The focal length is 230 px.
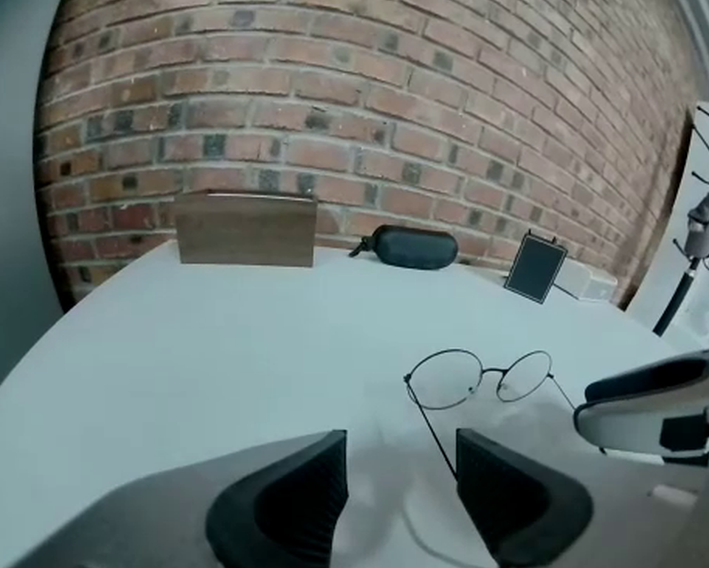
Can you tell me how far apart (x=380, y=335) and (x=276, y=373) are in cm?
10.6

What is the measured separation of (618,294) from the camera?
2.432ft

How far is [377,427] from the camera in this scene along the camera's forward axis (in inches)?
5.44

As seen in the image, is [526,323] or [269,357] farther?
[526,323]

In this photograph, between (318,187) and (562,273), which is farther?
(562,273)

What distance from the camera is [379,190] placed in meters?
0.45

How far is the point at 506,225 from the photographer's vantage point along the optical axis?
51.4 centimetres

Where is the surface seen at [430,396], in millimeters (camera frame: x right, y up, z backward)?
(58, -89, -164)

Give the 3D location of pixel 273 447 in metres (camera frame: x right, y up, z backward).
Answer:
(-0.055, -0.100, -0.126)

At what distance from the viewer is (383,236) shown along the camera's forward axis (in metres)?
0.40

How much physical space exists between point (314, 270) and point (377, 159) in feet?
0.81

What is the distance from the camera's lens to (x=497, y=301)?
0.35 metres

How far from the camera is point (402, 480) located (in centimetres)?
10.5

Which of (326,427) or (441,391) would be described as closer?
(326,427)

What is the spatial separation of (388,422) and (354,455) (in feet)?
0.11

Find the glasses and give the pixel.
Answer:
(498, 377)

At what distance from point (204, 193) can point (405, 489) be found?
1.635ft

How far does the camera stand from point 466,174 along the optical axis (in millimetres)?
452
